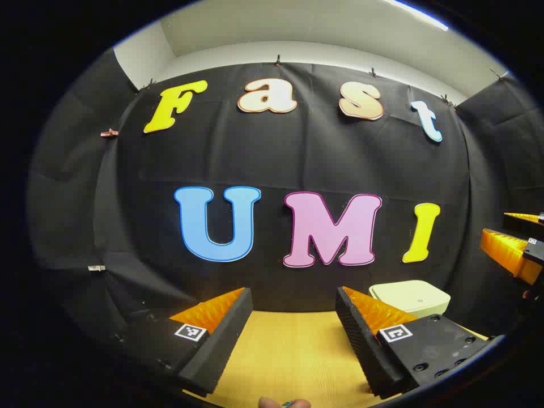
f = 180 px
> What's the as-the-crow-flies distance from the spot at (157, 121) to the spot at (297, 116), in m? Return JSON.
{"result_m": 0.648}
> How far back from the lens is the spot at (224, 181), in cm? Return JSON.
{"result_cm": 61.5}
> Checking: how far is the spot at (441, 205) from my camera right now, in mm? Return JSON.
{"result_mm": 540}
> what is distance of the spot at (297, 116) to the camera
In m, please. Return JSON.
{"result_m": 0.609}
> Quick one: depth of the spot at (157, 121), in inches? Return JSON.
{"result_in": 25.7}
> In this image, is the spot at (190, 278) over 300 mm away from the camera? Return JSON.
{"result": true}
